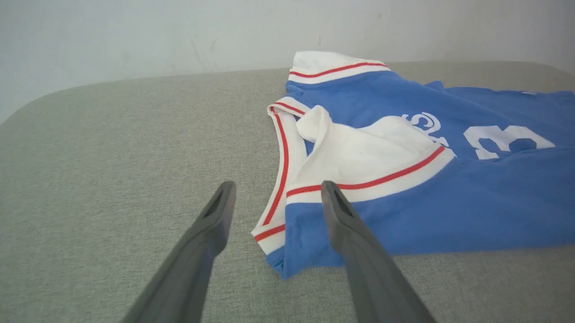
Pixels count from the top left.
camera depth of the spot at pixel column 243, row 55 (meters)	0.487
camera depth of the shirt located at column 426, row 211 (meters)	0.173
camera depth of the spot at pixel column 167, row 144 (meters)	0.234
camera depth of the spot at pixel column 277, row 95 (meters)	0.302
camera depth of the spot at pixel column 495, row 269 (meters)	0.162
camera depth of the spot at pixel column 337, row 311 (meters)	0.144
